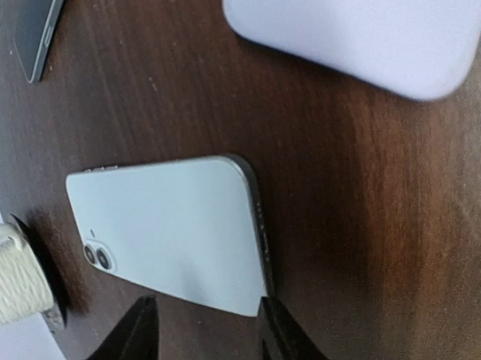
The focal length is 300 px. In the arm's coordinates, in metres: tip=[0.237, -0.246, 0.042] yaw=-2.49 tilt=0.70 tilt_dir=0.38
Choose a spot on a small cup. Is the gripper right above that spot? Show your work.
Small cup: pixel (5, 269)
Going straight down, the gripper lands at: (247, 277)
Gap right in the picture ≈ -0.262 m
Gap up in the picture ≈ -0.109 m (as if seen from straight overhead; perspective puts the point's pixel above the landing spot)
Picture right, in the arm's axes = (cos(yaw), sin(yaw)) = (cos(-2.49), sin(-2.49)) = (-0.795, -0.606)
Picture up, in the arm's axes = (-sin(yaw), cos(yaw)) = (0.606, -0.795)
Move = gap right * picture right + gap up * picture up = -0.262 * (-0.795, -0.606) + (-0.109) * (0.606, -0.795) = (0.142, 0.245) m
Goal = tip + move = (0.237, -0.246) + (0.142, 0.245) = (0.379, -0.001) m
Distance to move = sqrt(0.142^2 + 0.245^2) = 0.283 m
Lined up (within 0.02 m)? 0.283 >= 0.02, so no
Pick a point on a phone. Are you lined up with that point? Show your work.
Phone: pixel (174, 227)
Going straight down, the gripper lands at: (247, 277)
Gap right in the picture ≈ -0.039 m
Gap up in the picture ≈ 0.011 m
Picture right, in the arm's axes = (cos(yaw), sin(yaw)) = (cos(-2.49), sin(-2.49)) = (-0.795, -0.606)
Picture up, in the arm's axes = (-sin(yaw), cos(yaw)) = (0.606, -0.795)
Move = gap right * picture right + gap up * picture up = -0.039 * (-0.795, -0.606) + 0.011 * (0.606, -0.795) = (0.038, 0.015) m
Goal = tip + move = (0.237, -0.246) + (0.038, 0.015) = (0.275, -0.231) m
Distance to move = sqrt(0.038^2 + 0.015^2) = 0.041 m
Lined up (within 0.02 m)? 0.041 >= 0.02, so no
